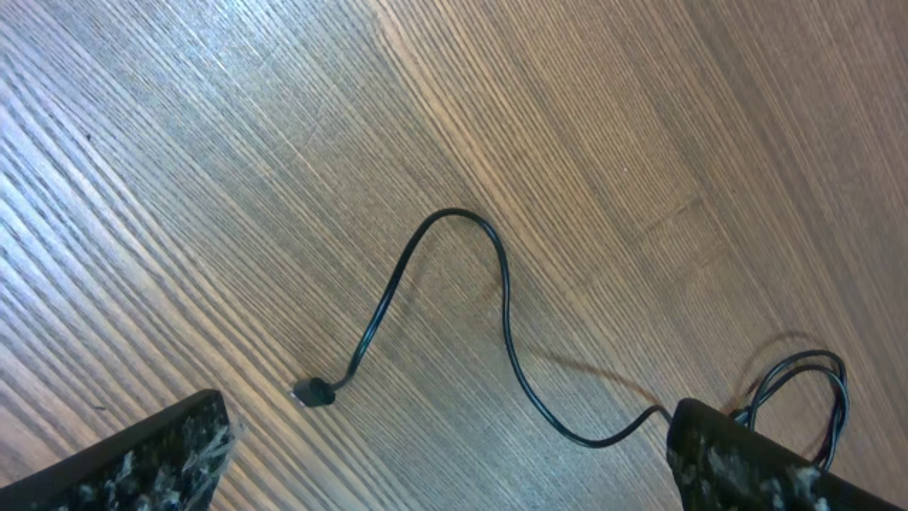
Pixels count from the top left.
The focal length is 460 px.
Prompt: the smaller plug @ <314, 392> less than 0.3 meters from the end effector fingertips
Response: Yes

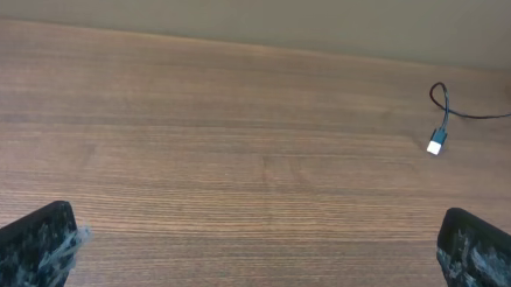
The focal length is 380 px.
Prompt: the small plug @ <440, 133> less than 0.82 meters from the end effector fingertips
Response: Yes

